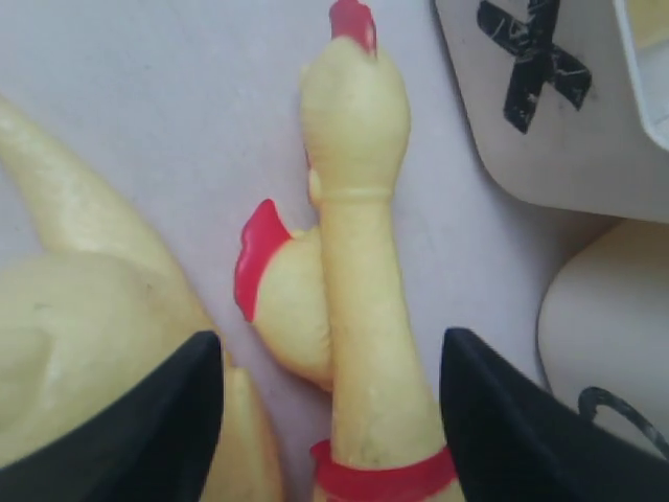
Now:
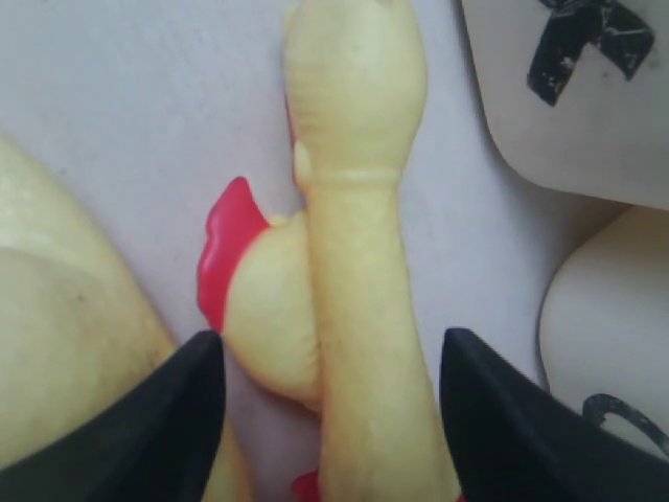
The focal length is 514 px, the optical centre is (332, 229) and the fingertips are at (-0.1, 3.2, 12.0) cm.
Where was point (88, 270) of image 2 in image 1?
[153, 269]
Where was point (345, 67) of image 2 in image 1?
[342, 112]
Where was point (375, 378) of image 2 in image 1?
[373, 353]
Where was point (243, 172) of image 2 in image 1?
[270, 195]
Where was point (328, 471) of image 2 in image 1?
[338, 430]
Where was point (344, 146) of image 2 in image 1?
[344, 171]
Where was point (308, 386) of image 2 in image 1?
[323, 366]
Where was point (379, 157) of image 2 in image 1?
[373, 178]
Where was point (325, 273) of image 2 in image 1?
[333, 272]
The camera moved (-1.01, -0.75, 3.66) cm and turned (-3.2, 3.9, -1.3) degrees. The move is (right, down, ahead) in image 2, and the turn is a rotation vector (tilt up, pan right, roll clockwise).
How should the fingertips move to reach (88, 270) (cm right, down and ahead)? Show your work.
In image 1: (153, 269)
Lens distortion: small
Without the rotation = (153, 269) rotated by (3.2, -3.9, 1.3) degrees = (113, 236)
Shift in y = 236 - 270 = -34 px
Pixels from centre = 236 - 229 = 7 px
Depth = (focal length * move down - pixels from centre * move ahead) / shift = (514 * (-0.75) - 7 * 3.66) / (-34) = (-385.5 - 25.62) / (-34) = -411.12 / (-34) = 12.1 cm
Right of the camera = (x - centre x) * depth / focal length = (88 - 332) * 12.1 / 514 = -5.7 cm
Down from the camera = (y - centre y) * depth / focal length = (270 - 229) * 12.1 / 514 = 1.0 cm
From the fingertips = (right, down, depth) - fingertips = (-5.7, 1.0, 12.1) - (-0.1, 3.2, 12.0) = (-5.6, -2.2, 0.1) cm
Between the fingers? no
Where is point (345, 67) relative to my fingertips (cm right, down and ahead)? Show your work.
In image 1: (342, 112)
Lens distortion: small
Without the rotation = (342, 112) rotated by (3.2, -3.9, 1.3) degrees = (310, 81)
Shift in x = 310 - 345 = -35 px
Pixels from centre = 310 - 332 = -22 px
Depth = (focal length * move right - pixels from centre * move ahead) / shift = (514 * (-1.01) - (-22) * 3.66) / (-35) = (-519.14 - (-80.52)) / (-35) = -438.62 / (-35) = 12.5 cm
Right of the camera = (x - centre x) * depth / focal length = (345 - 332) * 12.5 / 514 = 0.3 cm
Down from the camera = (y - centre y) * depth / focal length = (67 - 229) * 12.5 / 514 = -3.9 cm
From the fingertips = (right, down, depth) - fingertips = (0.3, -3.9, 12.5) - (-0.1, 3.2, 12.0) = (0.4, -7.1, 0.5) cm
Between the fingers? no
